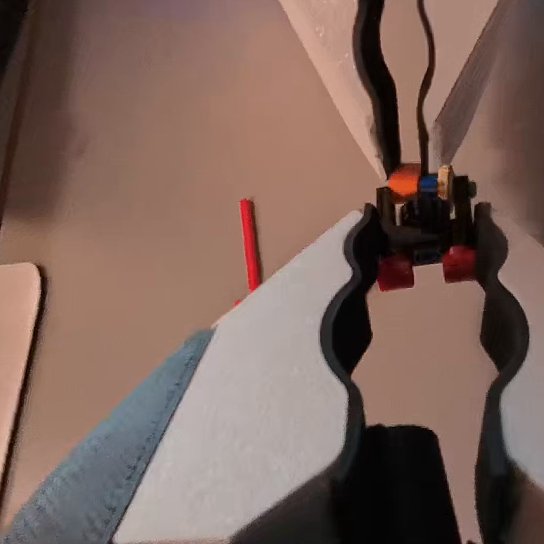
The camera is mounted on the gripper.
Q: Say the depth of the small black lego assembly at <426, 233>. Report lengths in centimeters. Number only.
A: 13.3
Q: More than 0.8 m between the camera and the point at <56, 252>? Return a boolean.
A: False
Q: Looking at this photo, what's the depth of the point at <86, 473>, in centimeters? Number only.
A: 7.9
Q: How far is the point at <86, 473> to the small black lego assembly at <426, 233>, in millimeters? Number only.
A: 88
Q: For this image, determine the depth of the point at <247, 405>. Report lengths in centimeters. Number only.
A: 8.4
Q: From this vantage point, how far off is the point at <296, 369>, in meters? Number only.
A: 0.087
